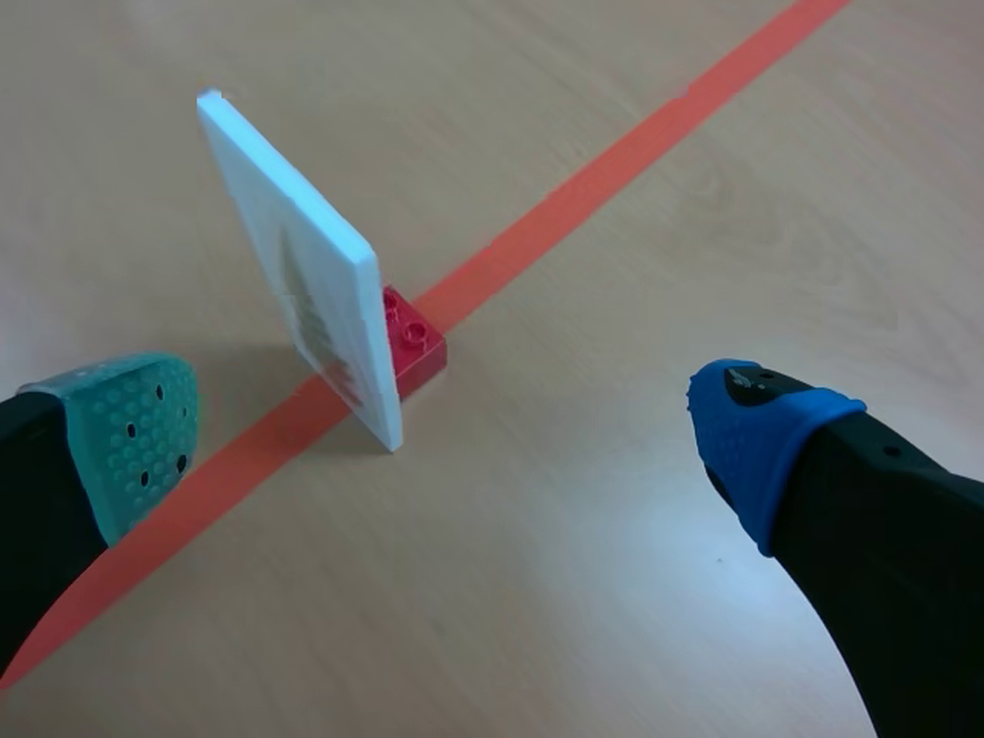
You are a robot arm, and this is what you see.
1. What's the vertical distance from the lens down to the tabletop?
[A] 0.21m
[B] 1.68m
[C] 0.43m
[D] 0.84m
A
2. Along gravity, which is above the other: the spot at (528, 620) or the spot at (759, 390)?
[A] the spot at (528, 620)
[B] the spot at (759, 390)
B
